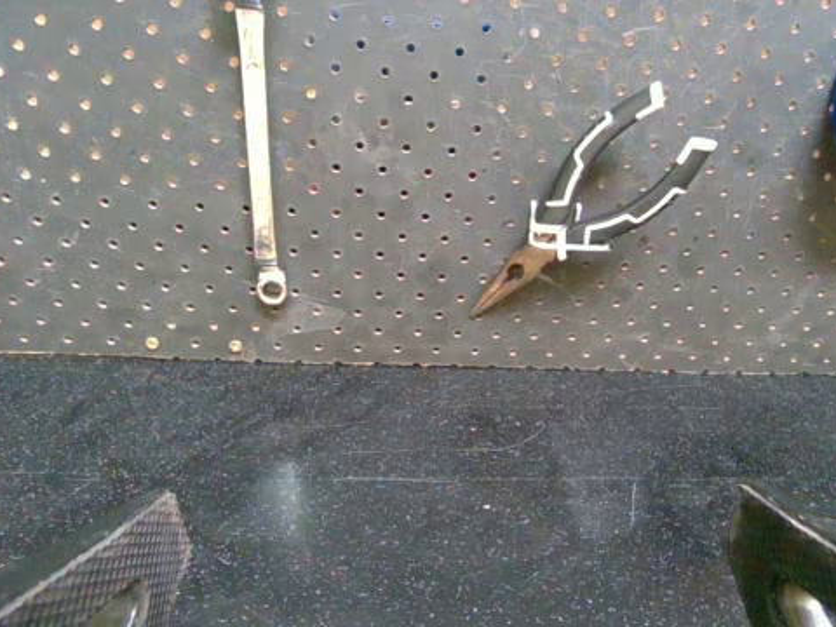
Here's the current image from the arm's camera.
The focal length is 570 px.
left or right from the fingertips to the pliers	right
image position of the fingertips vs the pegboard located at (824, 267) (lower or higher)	lower
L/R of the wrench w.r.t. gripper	left
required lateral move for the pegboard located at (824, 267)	right
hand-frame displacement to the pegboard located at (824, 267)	right 0.233 m, down 0.063 m, forward 0.289 m
